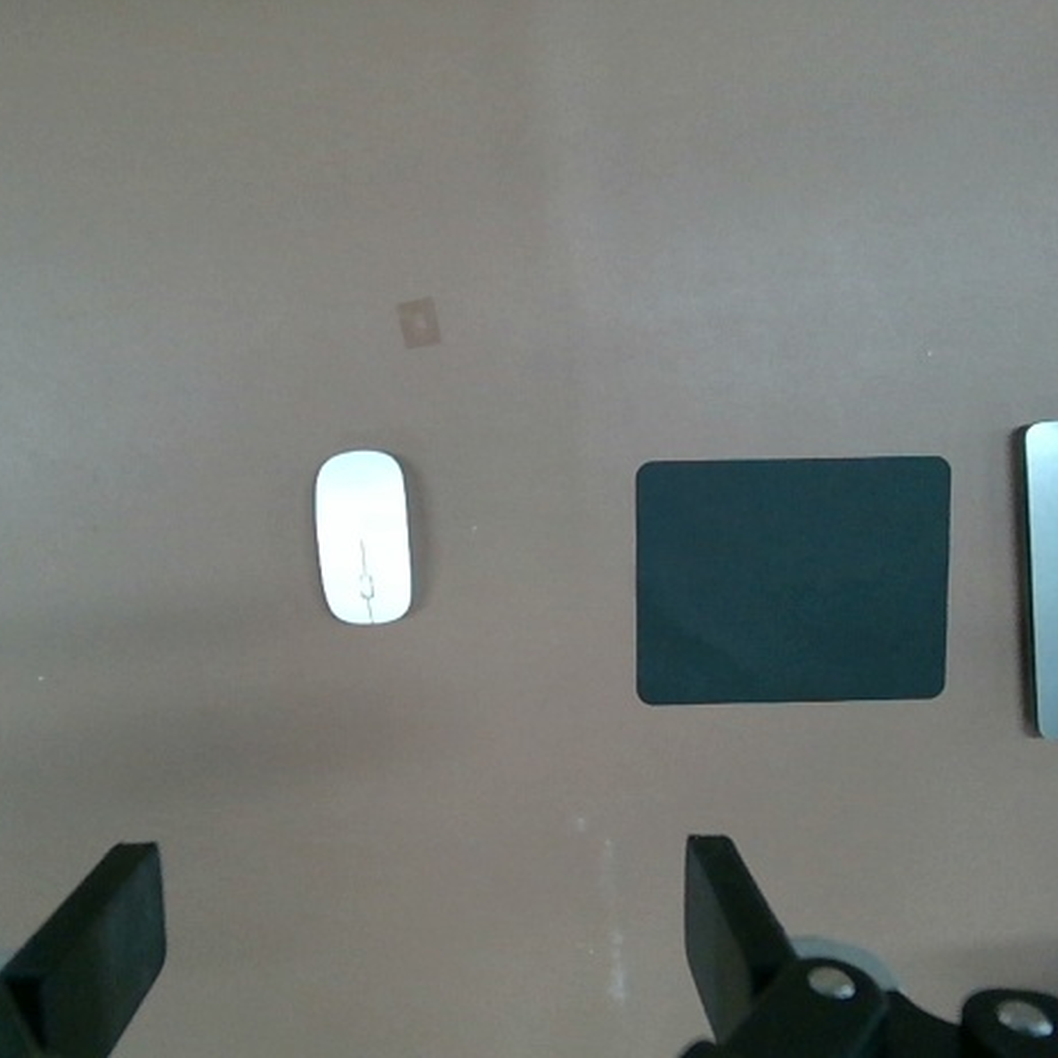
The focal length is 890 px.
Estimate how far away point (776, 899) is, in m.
0.605
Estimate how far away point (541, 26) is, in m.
0.552
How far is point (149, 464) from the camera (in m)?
0.578
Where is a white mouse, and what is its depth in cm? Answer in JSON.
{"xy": [363, 527], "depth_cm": 56.9}
